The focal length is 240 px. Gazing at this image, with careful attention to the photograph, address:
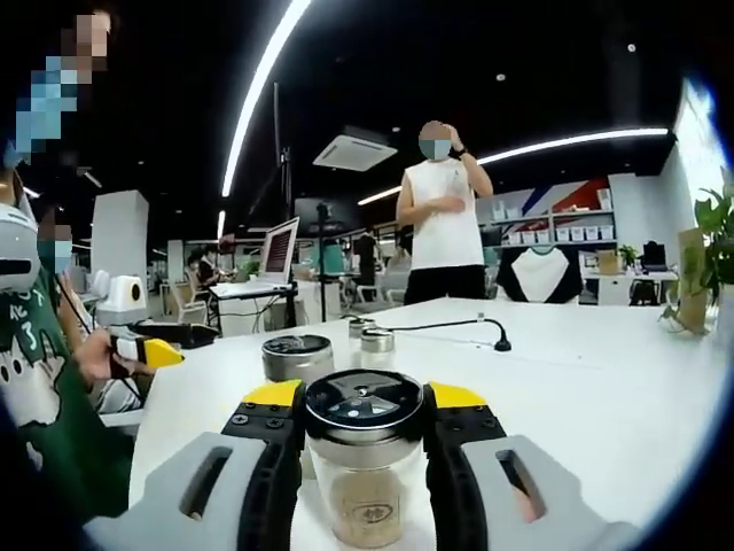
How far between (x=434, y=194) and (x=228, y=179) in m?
3.634

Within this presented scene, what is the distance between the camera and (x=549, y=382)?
0.252 m

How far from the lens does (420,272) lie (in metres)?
1.317

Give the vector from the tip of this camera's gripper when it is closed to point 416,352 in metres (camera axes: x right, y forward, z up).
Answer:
(0.095, 0.342, -0.104)

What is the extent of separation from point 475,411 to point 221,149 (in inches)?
156.42

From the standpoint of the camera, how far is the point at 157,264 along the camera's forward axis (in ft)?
13.189

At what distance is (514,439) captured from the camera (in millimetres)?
51

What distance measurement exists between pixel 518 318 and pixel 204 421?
2.682ft

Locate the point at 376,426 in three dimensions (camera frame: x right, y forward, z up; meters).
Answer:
(0.004, 0.075, -0.054)

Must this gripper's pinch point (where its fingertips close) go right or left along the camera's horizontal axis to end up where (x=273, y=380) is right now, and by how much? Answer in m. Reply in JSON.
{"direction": "left", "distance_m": 0.076}

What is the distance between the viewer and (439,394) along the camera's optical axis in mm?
89

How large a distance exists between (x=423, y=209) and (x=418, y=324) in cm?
76.0

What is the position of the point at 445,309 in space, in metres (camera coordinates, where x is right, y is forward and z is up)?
(0.317, 0.907, -0.134)

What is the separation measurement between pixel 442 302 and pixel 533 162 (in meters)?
4.493

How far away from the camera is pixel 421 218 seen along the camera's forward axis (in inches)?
50.35

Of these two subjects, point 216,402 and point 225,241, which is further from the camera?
point 225,241

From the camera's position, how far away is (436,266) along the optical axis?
1254mm

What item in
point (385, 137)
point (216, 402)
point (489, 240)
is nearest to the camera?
point (216, 402)

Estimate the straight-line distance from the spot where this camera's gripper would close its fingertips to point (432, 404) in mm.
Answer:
48

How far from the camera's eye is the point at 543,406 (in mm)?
205

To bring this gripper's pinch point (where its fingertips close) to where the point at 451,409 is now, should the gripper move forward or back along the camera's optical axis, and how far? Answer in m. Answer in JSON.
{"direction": "back", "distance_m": 0.051}

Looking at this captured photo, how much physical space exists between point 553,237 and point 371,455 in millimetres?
5053

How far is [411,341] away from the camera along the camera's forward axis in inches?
21.70

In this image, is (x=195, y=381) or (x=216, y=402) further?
(x=195, y=381)

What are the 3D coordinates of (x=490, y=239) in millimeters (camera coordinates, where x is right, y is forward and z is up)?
(1998, 3459, 570)

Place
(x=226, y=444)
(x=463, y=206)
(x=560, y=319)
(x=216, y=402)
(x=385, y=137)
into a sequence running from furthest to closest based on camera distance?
(x=385, y=137) > (x=463, y=206) > (x=560, y=319) > (x=216, y=402) > (x=226, y=444)

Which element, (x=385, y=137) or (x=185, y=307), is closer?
(x=185, y=307)
